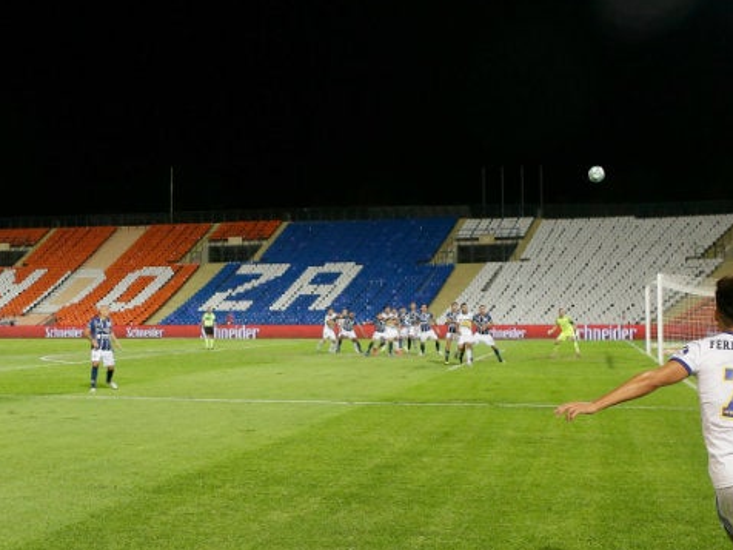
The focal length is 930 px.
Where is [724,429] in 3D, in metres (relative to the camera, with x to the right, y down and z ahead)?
(1.97, 0.85, 5.28)

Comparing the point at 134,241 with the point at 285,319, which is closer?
the point at 285,319

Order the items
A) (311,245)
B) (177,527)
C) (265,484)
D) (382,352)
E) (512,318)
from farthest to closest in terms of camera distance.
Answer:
(311,245) > (512,318) > (382,352) > (265,484) > (177,527)

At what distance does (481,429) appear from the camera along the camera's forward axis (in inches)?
535

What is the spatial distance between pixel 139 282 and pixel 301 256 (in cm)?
1167

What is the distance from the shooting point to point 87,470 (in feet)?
32.9

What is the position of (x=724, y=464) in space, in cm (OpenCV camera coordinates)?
(196, 104, 523)

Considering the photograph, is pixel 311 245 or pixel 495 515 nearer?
pixel 495 515

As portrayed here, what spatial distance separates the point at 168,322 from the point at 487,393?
140 feet

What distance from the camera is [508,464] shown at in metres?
10.6

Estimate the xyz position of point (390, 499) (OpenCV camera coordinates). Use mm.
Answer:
(216, 2075, 8549)

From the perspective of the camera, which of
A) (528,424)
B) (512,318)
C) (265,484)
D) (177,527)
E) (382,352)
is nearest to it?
(177,527)

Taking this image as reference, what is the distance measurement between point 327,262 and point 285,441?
174ft

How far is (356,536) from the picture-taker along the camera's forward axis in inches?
282

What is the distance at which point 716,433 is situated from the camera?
17.4ft

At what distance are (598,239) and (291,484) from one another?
55965 mm

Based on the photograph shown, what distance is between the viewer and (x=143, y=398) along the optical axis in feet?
60.2

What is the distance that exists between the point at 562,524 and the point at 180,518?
10.4 feet

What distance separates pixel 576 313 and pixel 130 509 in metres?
48.9

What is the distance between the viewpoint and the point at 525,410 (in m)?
16.1

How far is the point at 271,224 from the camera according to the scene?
7106 cm

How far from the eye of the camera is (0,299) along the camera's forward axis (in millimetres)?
64273
